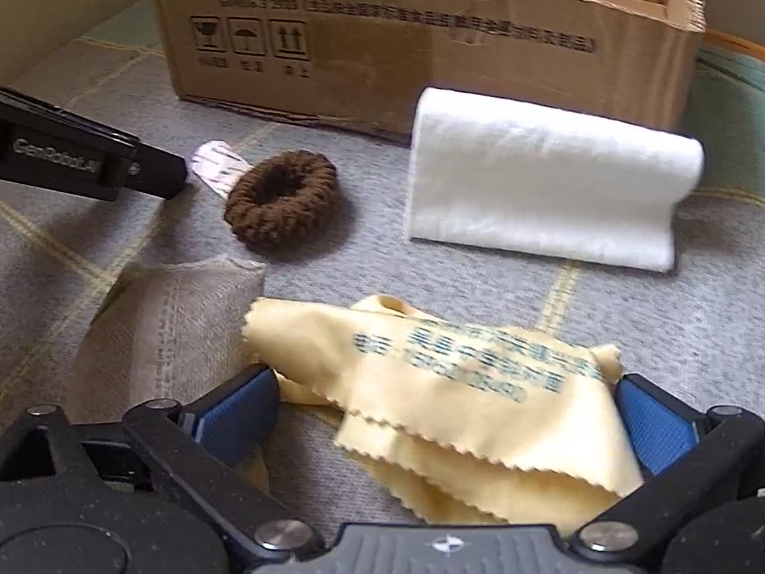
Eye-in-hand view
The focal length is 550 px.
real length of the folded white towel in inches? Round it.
Approx. 4 inches.

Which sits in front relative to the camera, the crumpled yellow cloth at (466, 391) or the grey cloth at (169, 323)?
The crumpled yellow cloth.

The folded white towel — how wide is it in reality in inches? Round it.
Approx. 2 inches.

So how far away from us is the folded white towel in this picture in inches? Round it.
Approx. 7 inches.

